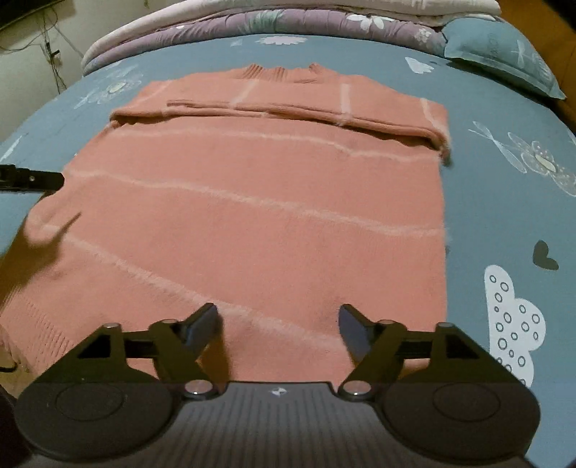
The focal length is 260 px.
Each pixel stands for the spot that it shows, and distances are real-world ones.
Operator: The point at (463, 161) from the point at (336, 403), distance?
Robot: 30.1 cm.
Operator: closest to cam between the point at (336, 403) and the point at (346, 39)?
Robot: The point at (336, 403).
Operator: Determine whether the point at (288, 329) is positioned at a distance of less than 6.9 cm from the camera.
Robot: Nope.
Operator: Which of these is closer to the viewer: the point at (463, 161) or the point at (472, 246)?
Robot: The point at (472, 246).
